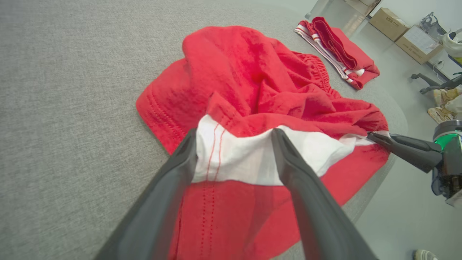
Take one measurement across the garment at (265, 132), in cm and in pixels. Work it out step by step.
Real span ≈ 22.3 cm
Opposite edges: (241, 26), (291, 246)
Span in pixels = √((291 − 241)² + (246 − 26)²) = 226 px
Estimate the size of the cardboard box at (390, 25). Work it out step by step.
Real span ≈ 57.1 cm
Opposite edges: (375, 13), (402, 34)
Span in pixels = √((402 − 375)² + (34 − 13)²) = 34 px
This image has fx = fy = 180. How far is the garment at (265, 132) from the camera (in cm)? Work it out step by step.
Distance = focal length × real span / span in pixels = 180 × 22.3 / 226 = 17.8 cm
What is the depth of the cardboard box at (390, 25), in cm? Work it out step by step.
Distance = focal length × real span / span in pixels = 180 × 57.1 / 34 = 302.3 cm
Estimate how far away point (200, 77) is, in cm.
12.9
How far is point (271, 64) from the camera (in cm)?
18.8
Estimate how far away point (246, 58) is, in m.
0.20
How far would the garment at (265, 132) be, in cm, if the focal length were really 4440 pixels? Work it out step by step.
Distance = focal length × real span / span in pixels = 4440 × 22.3 / 226 = 438.1 cm
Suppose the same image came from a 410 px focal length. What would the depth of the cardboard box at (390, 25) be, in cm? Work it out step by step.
Distance = focal length × real span / span in pixels = 410 × 57.1 / 34 = 688.6 cm
